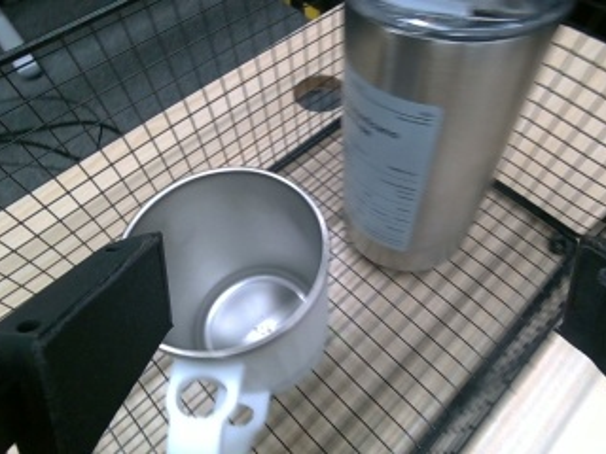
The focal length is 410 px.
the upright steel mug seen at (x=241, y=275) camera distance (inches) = 10
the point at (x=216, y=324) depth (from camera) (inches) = 10
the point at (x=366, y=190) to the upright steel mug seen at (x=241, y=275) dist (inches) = 4
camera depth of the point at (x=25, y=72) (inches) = 54
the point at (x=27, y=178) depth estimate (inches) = 46
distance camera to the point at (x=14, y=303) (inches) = 11
